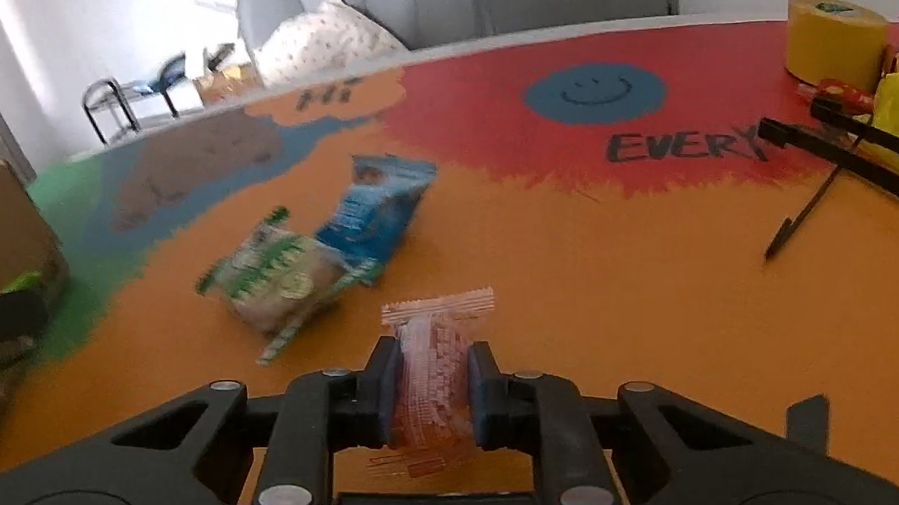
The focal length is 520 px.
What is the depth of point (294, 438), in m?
0.071
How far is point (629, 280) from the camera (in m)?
0.201
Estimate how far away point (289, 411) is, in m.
0.080
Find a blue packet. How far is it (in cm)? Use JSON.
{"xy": [374, 212], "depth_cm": 23.3}
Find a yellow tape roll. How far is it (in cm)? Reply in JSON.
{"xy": [834, 38], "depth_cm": 24.7}
